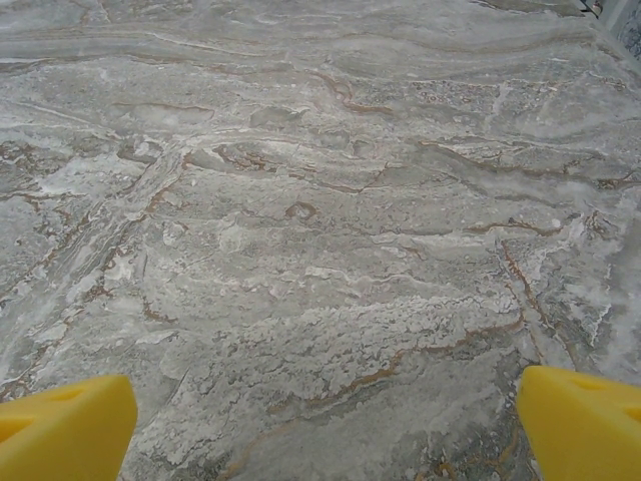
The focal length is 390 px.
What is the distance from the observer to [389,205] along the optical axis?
197mm

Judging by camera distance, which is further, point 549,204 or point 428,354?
point 549,204

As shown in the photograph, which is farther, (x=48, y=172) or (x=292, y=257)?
(x=48, y=172)

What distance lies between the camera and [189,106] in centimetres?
24.8

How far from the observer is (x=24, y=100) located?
0.255m

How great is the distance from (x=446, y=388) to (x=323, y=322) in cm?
5.3

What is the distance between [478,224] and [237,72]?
7.53 inches

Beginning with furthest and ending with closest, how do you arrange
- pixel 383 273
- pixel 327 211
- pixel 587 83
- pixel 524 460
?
1. pixel 587 83
2. pixel 327 211
3. pixel 383 273
4. pixel 524 460

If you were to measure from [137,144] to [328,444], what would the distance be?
0.628 ft

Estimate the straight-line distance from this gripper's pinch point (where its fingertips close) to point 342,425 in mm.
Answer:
53

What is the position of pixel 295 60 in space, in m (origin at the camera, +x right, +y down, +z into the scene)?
(-0.019, -0.129, 0.280)

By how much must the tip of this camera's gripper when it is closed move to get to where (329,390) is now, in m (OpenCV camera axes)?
(0.002, 0.020, 0.051)

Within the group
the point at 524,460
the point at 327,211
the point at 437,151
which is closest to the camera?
the point at 524,460

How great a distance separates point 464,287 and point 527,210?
59 mm

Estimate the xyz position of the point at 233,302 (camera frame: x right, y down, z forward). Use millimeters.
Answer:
(-37, 26, 166)

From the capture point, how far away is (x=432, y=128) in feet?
0.761

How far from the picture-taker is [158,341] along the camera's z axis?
0.156 metres

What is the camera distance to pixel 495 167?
8.35 inches

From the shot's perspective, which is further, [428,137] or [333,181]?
[428,137]

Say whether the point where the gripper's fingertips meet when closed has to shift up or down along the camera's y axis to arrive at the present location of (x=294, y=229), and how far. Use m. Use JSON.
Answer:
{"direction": "up", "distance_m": 0.041}

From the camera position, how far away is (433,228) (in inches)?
7.39

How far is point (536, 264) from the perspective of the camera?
17.5cm

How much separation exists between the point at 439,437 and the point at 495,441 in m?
0.019

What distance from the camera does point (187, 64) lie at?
0.278m

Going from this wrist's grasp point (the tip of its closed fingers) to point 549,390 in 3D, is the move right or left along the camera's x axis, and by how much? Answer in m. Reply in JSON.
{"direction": "right", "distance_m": 0.047}

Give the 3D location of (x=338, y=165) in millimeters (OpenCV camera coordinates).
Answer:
(9, -41, 214)
